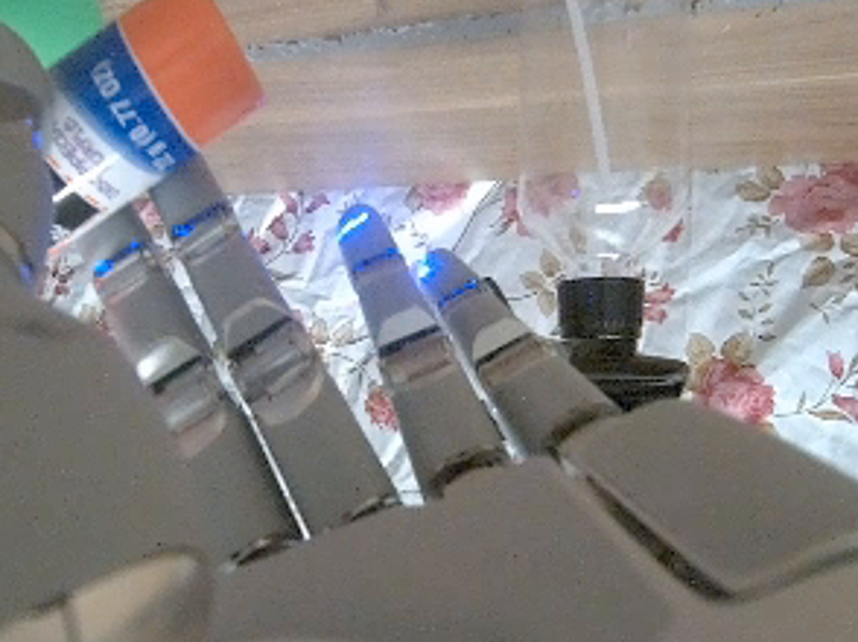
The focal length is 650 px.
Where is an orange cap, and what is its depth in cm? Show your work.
Location: (173, 27)
Edges: (150, 84), (233, 34)
Apparent size = √((233 − 150)² + (84 − 34)²) = 97 px
True size ≈ 1.8 cm
Depth = focal length × true size ÷ apparent size = 650 × 1.8 ÷ 97 = 12.1 cm
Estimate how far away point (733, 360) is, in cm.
49.0
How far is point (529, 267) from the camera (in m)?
0.55
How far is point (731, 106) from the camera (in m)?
0.40
